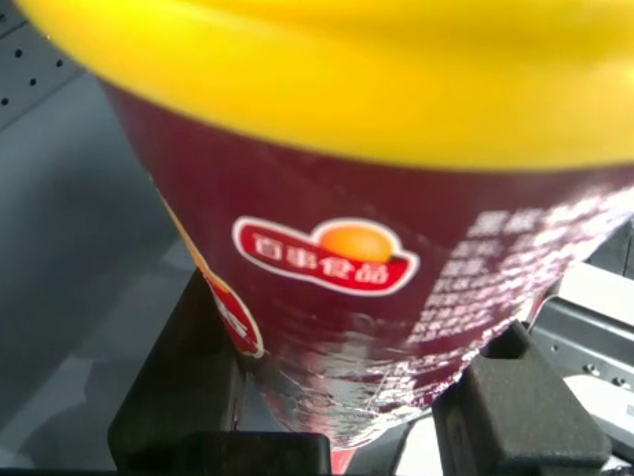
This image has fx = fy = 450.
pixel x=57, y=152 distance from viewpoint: 12.4 inches
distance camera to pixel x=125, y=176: 12.4 inches
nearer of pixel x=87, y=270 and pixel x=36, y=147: pixel x=87, y=270
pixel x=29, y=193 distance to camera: 11.6 inches
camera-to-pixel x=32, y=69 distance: 12.1 inches
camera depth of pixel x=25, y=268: 10.6 inches
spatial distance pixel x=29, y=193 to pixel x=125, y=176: 2.5 inches
